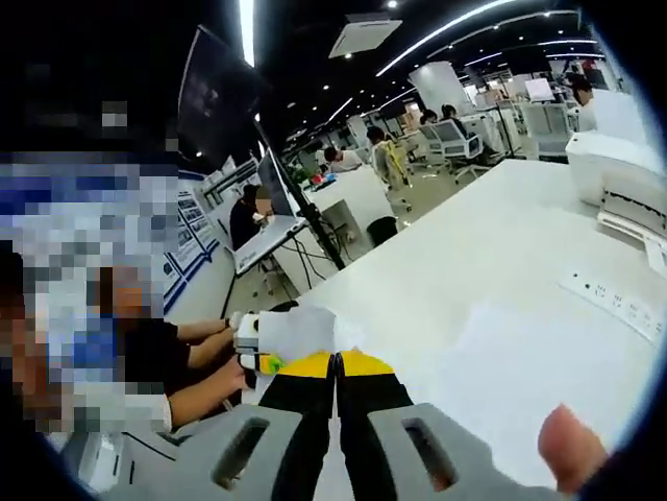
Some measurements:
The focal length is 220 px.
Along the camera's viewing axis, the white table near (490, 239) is 0.38 meters out.
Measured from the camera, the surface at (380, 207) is 2.08 meters away.
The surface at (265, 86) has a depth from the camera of 0.41 meters.
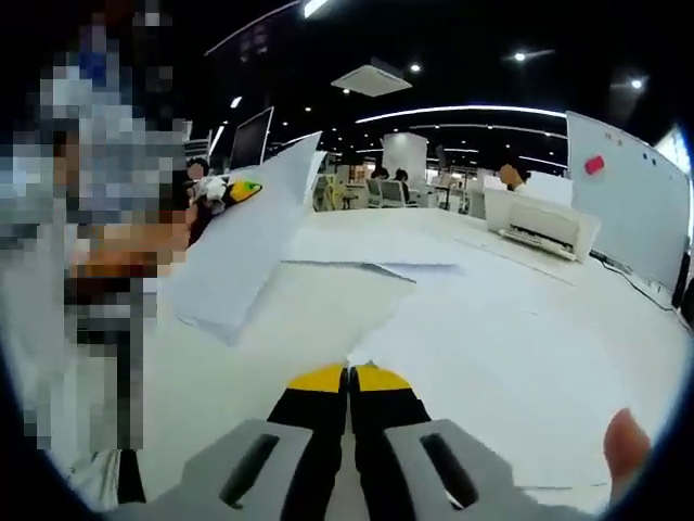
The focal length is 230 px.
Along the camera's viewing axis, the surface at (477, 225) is 0.75 meters out.
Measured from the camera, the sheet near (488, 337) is 0.16 meters away.
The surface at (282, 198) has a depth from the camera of 0.28 meters.
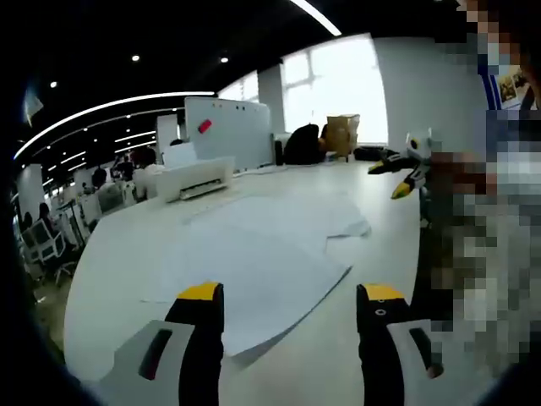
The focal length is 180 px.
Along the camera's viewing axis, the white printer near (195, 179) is 0.79 meters out.
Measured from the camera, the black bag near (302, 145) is 1.53 meters away.
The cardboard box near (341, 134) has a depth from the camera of 1.58 meters.
